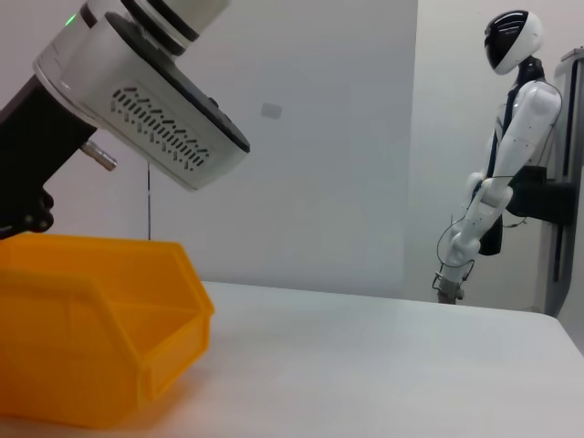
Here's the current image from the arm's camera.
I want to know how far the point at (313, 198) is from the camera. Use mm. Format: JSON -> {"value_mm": 820}
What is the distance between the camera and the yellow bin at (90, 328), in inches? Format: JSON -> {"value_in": 15.4}
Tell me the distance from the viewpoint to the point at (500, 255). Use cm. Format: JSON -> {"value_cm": 232.3}
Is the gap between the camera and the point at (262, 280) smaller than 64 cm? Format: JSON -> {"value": false}
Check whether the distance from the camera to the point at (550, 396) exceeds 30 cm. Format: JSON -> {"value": true}
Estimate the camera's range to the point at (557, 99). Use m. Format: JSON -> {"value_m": 1.671}
